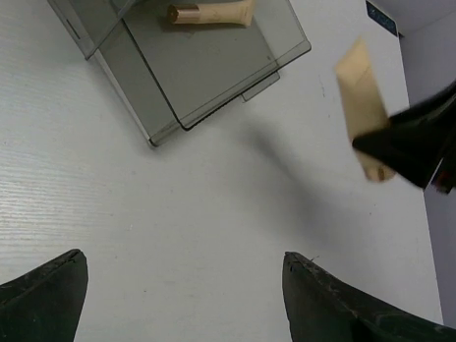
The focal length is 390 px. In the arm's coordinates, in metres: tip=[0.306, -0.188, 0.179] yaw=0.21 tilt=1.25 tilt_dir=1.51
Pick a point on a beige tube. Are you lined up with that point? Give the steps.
Beige tube: pixel (225, 13)
Spot straight below the gripper: (44, 287)
Gap right in the picture ≈ 0.146 m
Gap up in the picture ≈ 0.294 m
Picture right, in the arm's axes = (cos(yaw), sin(yaw)) = (cos(0.21), sin(0.21)) = (0.978, 0.208)
Picture up, in the arm's axes = (-sin(yaw), cos(yaw)) = (-0.208, 0.978)
Move = gap right × picture right + gap up × picture up = 0.146 × (0.978, 0.208) + 0.294 × (-0.208, 0.978) = (0.082, 0.318) m
Target = tip + move = (0.306, -0.188) + (0.082, 0.318) = (0.388, 0.130) m
Length of the move = √(0.082² + 0.318²) = 0.328 m
Lined up (within 0.02 m)? 0.328 ≥ 0.02, so no
